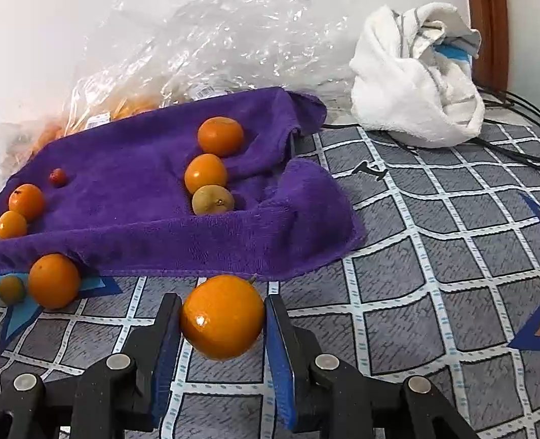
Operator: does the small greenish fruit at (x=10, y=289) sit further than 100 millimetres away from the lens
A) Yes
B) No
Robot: A)
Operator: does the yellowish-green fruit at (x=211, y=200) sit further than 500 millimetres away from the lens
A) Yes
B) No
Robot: B)
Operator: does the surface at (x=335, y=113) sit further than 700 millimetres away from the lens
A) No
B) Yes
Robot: A)
